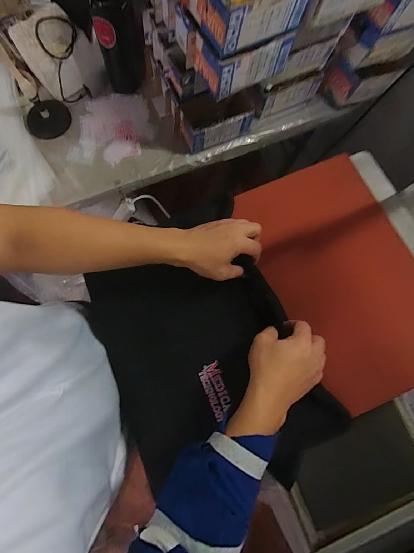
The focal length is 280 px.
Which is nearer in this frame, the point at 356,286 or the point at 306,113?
the point at 356,286

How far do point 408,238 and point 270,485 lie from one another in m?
0.83

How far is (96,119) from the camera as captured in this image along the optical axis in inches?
27.70

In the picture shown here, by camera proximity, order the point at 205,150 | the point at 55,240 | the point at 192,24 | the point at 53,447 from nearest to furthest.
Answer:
the point at 53,447, the point at 55,240, the point at 192,24, the point at 205,150

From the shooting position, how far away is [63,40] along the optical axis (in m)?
0.59

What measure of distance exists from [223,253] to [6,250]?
0.27 m

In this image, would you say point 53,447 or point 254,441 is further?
point 254,441

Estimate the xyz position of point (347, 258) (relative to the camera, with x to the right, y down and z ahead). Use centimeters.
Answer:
(24.2, -3.4, 51.3)

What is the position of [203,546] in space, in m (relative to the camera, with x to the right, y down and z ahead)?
(-0.006, 0.248, 0.280)

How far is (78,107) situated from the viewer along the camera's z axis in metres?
0.69

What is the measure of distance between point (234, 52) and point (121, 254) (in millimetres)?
392

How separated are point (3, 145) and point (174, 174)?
1.463ft

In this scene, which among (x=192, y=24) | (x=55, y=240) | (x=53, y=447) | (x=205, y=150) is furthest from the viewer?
(x=205, y=150)

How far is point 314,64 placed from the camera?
2.090ft

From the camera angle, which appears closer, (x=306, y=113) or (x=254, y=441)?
(x=254, y=441)

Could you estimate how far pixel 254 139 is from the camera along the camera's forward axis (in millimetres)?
730

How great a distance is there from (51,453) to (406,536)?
1.715 feet

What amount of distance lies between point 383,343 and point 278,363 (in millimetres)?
208

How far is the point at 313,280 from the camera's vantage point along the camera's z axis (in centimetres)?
52.3

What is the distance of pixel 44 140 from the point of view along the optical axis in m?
0.68

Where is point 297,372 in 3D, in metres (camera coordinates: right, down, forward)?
(0.112, 0.120, 0.378)

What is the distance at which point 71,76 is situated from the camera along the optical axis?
2.115 feet

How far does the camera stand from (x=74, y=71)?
637 millimetres
